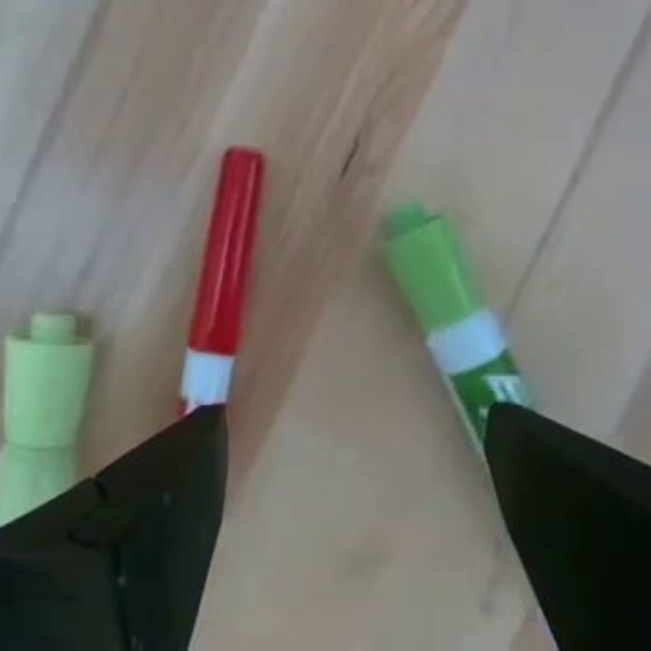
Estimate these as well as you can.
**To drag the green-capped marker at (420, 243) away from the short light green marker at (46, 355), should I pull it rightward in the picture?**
Yes.

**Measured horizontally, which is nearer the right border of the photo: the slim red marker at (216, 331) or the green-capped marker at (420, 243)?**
The green-capped marker.

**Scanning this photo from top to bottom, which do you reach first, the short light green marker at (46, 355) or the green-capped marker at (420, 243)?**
The green-capped marker.

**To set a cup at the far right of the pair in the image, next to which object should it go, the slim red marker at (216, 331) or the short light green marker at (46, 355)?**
The slim red marker.

